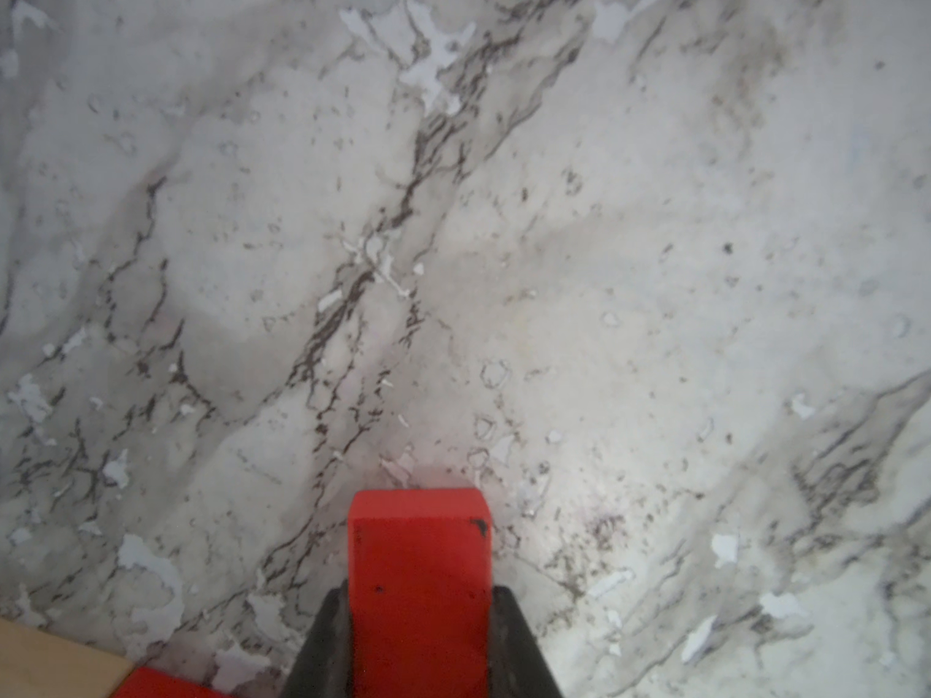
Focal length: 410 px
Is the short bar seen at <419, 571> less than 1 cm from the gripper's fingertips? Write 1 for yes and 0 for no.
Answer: 0
